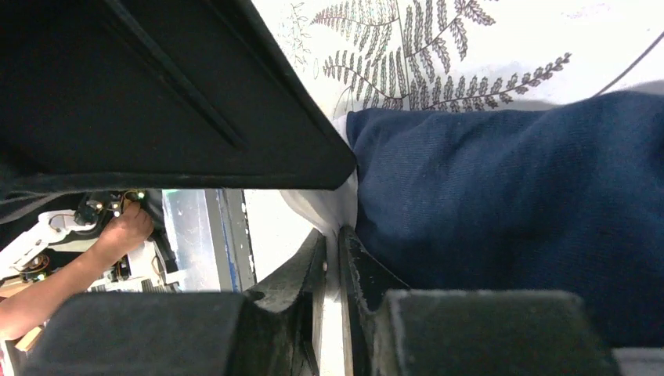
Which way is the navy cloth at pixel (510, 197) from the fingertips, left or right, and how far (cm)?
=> right by 4.0
